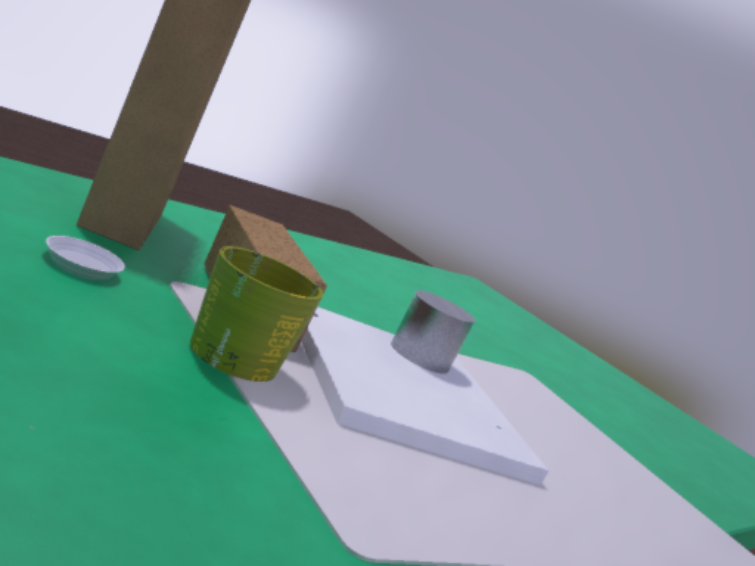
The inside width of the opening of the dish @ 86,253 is 1.9 in.
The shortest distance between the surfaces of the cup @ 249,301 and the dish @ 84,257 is 2.7 in.
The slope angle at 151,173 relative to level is 90 degrees.
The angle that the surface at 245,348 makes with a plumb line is 6 degrees.
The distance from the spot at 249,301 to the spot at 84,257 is 6.0 in.
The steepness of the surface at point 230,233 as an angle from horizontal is 90 degrees.
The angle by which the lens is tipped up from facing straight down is 78 degrees.
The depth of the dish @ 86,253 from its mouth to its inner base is 0.3 in.
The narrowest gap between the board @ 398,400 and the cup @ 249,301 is 1.2 in.
